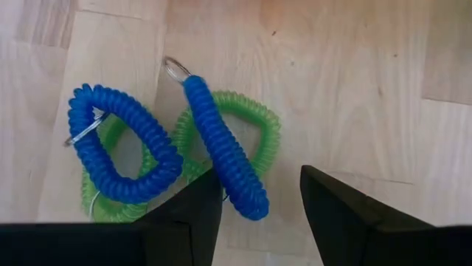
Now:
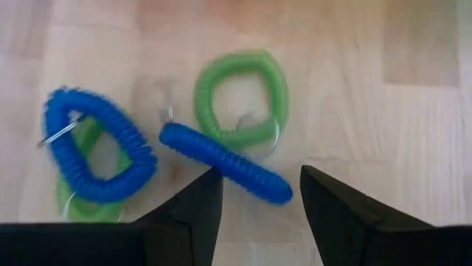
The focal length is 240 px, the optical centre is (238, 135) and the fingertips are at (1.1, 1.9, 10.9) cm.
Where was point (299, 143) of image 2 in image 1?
[324, 157]
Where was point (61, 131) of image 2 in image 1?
[86, 129]
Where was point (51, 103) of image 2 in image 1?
[76, 101]
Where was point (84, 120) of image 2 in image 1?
[108, 117]
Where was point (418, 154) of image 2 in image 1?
[450, 176]
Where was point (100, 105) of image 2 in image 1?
[125, 103]
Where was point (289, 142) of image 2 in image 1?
[313, 154]
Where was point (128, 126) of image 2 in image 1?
[153, 125]
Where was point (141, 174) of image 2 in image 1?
[167, 176]
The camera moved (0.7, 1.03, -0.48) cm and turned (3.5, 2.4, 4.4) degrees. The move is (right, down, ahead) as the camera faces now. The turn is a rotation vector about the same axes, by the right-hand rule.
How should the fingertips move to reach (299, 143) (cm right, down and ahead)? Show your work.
Match in image 1: (324, 157)
Lens distortion: small
With the camera's turn undone = (324, 157) rotated by (-3.5, -2.4, -4.4) degrees = (315, 165)
Parallax in y = 165 - 143 = 22 px
Pixels from centre = 165 - 135 = 30 px
Depth = (focal length * move down - pixels from centre * move ahead) / parallax = (240 * 1.03 - 30 * (-0.48)) / 22 = (247.2 - (-14.4)) / 22 = 261.6 / 22 = 11.9 cm
Right of the camera = (x - centre x) * depth / focal length = (299 - 238) * 11.9 / 240 = 3.0 cm
Down from the camera = (y - centre y) * depth / focal length = (143 - 135) * 11.9 / 240 = 0.4 cm
Offset = (right, down, depth) - fingertips = (3.0, 0.4, 11.9) - (1.1, 1.9, 10.9) = (1.9, -1.5, 1.0) cm
Between the fingers? maybe
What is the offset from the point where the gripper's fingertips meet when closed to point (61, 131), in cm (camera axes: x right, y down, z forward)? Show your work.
Match in image 1: (86, 129)
Lens distortion: small
With the camera's turn undone = (86, 129) rotated by (-3.5, -2.4, -4.4) degrees = (72, 156)
Parallax in y = 156 - 131 = 25 px
Pixels from centre = 156 - 135 = 21 px
Depth = (focal length * move down - pixels from centre * move ahead) / parallax = (240 * 1.03 - 21 * (-0.48)) / 25 = (247.2 - (-10.08)) / 25 = 257.28 / 25 = 10.3 cm
Right of the camera = (x - centre x) * depth / focal length = (61 - 238) * 10.3 / 240 = -7.6 cm
Down from the camera = (y - centre y) * depth / focal length = (131 - 135) * 10.3 / 240 = -0.2 cm
Offset = (right, down, depth) - fingertips = (-7.6, -0.2, 10.3) - (1.1, 1.9, 10.9) = (-8.7, -2.1, -0.6) cm
Between the fingers? no
